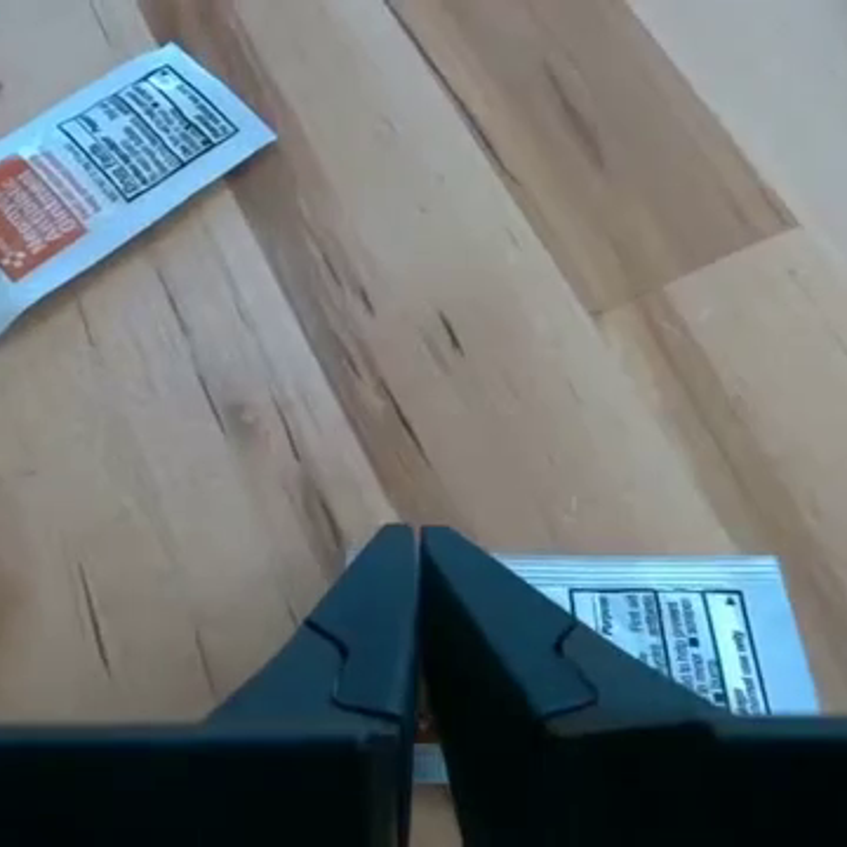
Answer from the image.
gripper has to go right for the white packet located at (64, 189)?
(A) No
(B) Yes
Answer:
(A) No
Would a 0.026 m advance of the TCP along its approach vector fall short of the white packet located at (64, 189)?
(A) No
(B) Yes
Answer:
(A) No
